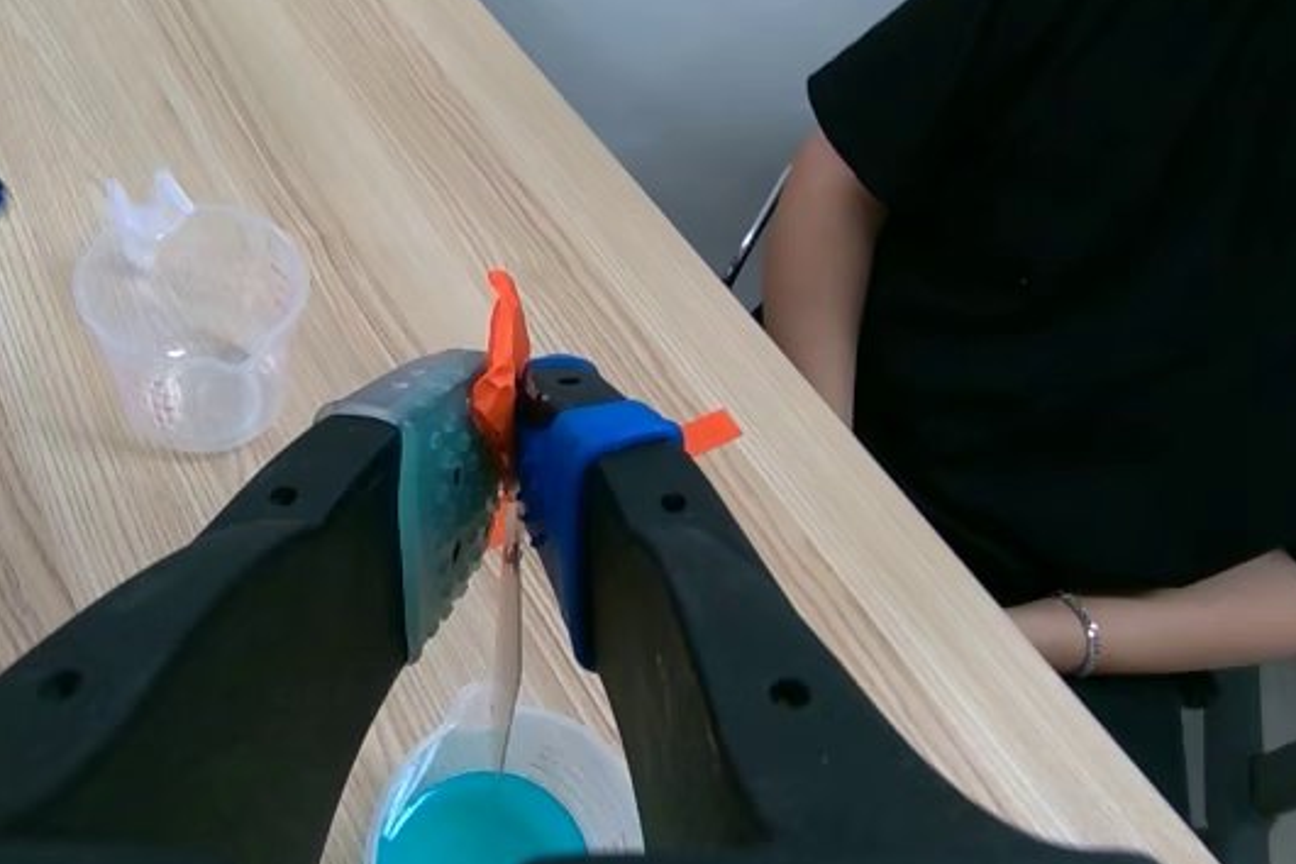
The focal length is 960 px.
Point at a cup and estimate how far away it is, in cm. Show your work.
Pixel: (189, 294)
Endpoints: (140, 432), (228, 207)
Apparent size = √((228 − 140)² + (432 − 207)²) = 242 px
Real size ≈ 11.1 cm
Depth = focal length × real size / apparent size = 960 × 11.1 / 242 = 44.0 cm
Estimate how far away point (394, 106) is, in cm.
64.2
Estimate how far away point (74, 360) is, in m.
0.466
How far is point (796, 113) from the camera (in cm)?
95.6
